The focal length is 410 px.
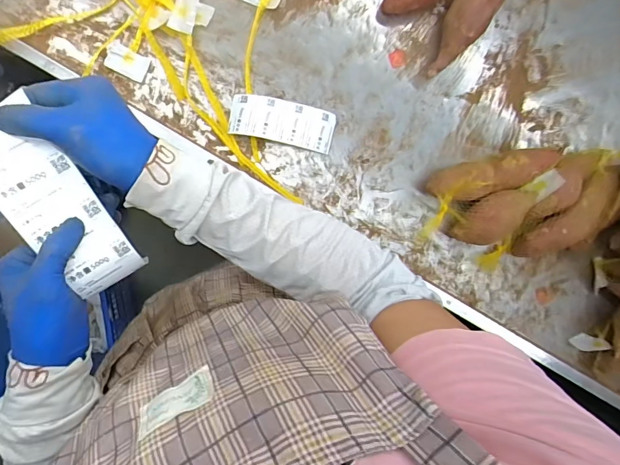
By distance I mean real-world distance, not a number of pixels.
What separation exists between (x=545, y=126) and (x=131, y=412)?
630mm

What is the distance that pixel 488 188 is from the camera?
0.571 m

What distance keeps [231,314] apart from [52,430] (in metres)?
0.165

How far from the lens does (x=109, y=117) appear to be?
11.39 inches

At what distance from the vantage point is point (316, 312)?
0.973 feet

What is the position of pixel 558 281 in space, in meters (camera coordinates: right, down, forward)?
(0.339, 0.068, 0.608)

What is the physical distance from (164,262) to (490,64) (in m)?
1.150

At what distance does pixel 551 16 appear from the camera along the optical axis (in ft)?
2.026

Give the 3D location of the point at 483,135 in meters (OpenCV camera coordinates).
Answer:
(0.243, -0.138, 0.617)

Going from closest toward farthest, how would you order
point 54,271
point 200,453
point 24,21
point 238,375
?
point 200,453
point 238,375
point 54,271
point 24,21

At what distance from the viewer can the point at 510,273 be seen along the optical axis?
0.623m

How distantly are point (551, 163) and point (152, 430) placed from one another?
1.860 feet

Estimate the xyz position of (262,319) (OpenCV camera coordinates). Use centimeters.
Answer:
(-3.8, 6.9, 32.6)

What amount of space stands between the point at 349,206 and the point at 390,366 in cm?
37.5

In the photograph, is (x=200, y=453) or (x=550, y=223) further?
(x=550, y=223)

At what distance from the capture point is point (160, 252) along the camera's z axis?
1.396 meters

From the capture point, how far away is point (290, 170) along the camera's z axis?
60.7cm

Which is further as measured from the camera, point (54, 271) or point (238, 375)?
point (54, 271)

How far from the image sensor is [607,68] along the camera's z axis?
618 millimetres

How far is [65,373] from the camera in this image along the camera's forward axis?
0.309 metres

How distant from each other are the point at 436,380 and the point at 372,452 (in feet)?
0.247

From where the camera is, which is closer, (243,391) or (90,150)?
(243,391)

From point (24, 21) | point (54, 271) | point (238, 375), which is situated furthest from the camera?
point (24, 21)
